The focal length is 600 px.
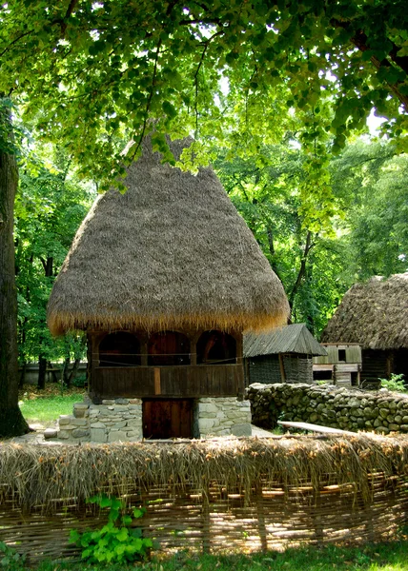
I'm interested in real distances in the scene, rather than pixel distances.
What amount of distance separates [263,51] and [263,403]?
12212mm

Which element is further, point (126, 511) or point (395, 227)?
point (395, 227)

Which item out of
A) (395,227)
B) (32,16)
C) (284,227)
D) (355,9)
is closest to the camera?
(355,9)

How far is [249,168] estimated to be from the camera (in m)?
27.1

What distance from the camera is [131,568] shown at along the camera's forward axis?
17.2 ft

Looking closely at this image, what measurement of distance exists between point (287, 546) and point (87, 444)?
2157mm

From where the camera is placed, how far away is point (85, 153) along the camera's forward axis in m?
7.14

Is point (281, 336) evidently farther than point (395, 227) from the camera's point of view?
Yes

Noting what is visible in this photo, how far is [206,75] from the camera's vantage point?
314 inches

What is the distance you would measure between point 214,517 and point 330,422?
8.30 m

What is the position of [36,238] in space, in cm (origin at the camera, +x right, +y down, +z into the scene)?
(-703, -198, 2531)

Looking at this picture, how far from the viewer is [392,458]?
609cm

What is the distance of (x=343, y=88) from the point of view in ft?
15.5

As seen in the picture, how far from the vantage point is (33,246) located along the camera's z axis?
25188 millimetres

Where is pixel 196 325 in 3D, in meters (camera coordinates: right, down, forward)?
(-0.15, 0.84, 12.52)

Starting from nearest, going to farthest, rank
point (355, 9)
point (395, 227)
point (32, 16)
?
1. point (355, 9)
2. point (32, 16)
3. point (395, 227)

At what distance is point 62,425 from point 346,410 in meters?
6.03

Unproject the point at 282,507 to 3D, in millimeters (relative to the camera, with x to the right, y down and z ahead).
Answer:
(757, 2143, 5797)

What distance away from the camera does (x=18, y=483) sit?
534cm

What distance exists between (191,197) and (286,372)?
10312 millimetres

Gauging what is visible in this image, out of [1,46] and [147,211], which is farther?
[147,211]

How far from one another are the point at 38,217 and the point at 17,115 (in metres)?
12.5

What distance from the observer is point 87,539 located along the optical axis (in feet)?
17.9
